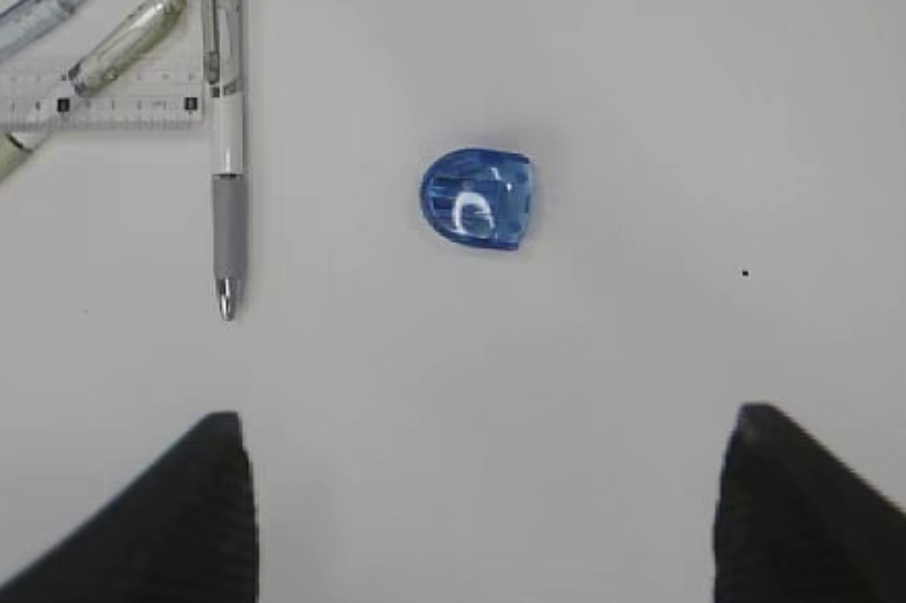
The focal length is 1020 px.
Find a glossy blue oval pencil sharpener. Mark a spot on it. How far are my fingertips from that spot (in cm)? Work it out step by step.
Where the fingertips would meet: pixel (479, 436), depth ≈ 12.1 cm
Glossy blue oval pencil sharpener: pixel (473, 189), depth ≈ 37.1 cm
Ahead = object depth − fingertip depth = 37.1 − 12.1 = 25.0 cm
Right of the fingertips ≈ -0.5 cm
Down from the fingertips ≈ -3.8 cm
Straight-line distance = √(ahead² + right² + down²) = √(25.0² + (-0.5)² + (-3.8)²) = 25.3 cm
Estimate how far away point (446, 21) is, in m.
0.396
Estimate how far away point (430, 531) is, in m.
0.384
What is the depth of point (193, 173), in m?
0.400
